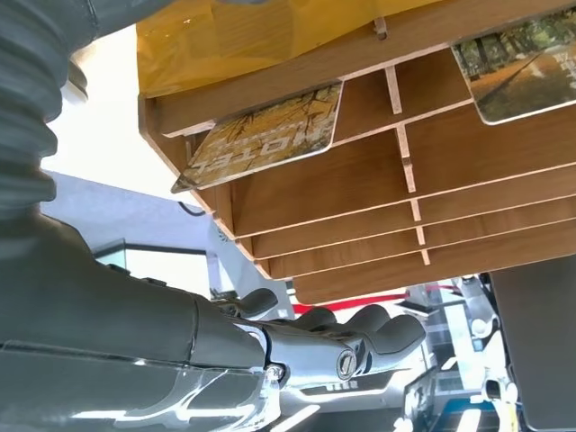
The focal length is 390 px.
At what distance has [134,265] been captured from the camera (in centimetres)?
343.8

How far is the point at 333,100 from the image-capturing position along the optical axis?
137 millimetres

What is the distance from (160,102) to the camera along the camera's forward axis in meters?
0.182

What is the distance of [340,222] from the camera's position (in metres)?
0.235

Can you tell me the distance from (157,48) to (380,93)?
10.0 cm

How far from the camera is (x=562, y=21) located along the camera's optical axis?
0.403 feet

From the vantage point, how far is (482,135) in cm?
19.8

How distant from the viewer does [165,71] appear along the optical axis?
174mm

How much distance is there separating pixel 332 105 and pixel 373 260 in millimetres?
140

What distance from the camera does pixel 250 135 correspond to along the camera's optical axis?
14.5 centimetres

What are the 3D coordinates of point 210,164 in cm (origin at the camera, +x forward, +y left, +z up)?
(14.2, 2.8, 1.9)

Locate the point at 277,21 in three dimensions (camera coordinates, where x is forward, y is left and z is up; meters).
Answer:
(0.162, 0.004, 0.081)

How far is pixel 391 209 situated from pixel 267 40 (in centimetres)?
11.8

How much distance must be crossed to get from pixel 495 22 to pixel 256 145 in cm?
9.4

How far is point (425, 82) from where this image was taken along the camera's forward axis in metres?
0.163

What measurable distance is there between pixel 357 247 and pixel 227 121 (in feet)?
0.422

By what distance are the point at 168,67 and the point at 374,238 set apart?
6.13 inches

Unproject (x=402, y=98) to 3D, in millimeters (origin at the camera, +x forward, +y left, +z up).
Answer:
(164, -50, 51)
